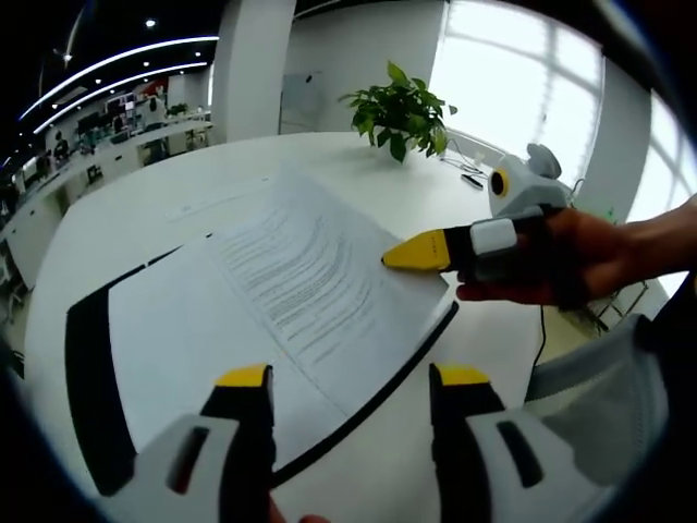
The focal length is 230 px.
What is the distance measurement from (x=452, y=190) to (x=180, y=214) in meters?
0.74

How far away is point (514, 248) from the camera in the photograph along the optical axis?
13.0 cm

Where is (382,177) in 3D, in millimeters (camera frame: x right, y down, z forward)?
(89, -242, 621)

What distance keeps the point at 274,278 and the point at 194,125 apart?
2.46m

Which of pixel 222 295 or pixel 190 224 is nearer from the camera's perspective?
pixel 222 295

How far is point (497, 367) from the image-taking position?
0.667 feet

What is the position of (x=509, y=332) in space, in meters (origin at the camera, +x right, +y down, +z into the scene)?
(0.211, 0.095, 0.244)

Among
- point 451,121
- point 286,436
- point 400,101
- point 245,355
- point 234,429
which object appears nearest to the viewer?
point 234,429

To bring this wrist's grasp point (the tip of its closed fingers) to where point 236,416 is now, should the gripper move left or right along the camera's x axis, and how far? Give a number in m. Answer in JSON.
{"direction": "left", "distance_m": 0.043}

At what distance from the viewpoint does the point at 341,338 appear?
205 millimetres

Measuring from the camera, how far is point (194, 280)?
228mm

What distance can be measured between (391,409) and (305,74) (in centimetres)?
359.9

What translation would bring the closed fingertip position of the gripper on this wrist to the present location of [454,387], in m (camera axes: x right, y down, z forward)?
(0.041, -0.004, -0.034)

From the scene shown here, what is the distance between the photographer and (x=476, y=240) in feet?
0.44

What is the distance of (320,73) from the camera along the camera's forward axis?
7.484 ft

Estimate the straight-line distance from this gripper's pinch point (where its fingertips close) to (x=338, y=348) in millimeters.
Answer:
85

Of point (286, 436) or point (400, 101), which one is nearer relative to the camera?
point (286, 436)

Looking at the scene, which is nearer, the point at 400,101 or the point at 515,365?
the point at 515,365

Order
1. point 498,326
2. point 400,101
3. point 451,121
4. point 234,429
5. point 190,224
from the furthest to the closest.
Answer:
1. point 451,121
2. point 400,101
3. point 190,224
4. point 498,326
5. point 234,429

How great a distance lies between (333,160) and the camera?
0.68 m

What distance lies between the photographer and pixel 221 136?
2.15 m

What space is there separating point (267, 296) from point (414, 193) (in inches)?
18.43

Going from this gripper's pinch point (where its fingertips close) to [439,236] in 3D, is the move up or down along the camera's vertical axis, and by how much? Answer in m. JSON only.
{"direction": "up", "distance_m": 0.075}

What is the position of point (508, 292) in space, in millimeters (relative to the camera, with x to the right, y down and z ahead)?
(130, 26, 158)

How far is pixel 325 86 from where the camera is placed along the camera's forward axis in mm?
2356

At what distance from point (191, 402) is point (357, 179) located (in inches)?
22.62

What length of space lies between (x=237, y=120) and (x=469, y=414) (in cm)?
296.5
